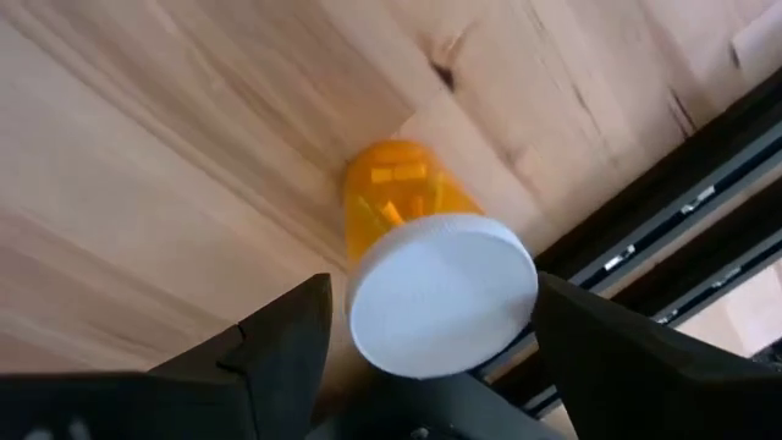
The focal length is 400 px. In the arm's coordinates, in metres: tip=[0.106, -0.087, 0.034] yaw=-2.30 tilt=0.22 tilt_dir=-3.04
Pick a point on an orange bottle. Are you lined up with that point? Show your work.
Orange bottle: pixel (420, 275)
Going straight down, the gripper lands at: (437, 287)
Gap right in the picture ≈ -0.008 m
Gap up in the picture ≈ 0.018 m
Picture right, in the arm's axes = (cos(yaw), sin(yaw)) = (cos(-2.30), sin(-2.30)) = (-0.666, -0.746)
Picture up, in the arm's axes = (-sin(yaw), cos(yaw)) = (0.746, -0.666)
Move = gap right · picture right + gap up · picture up = -0.008 · (-0.666, -0.746) + 0.018 · (0.746, -0.666) = (0.019, -0.006) m
Target = tip + move = (0.106, -0.087) + (0.019, -0.006) = (0.125, -0.093) m
Distance to move = √(0.019² + (-0.006)²) = 0.01992 m
Lined up (within 0.02 m)? 0.01992 < 0.02, so yes
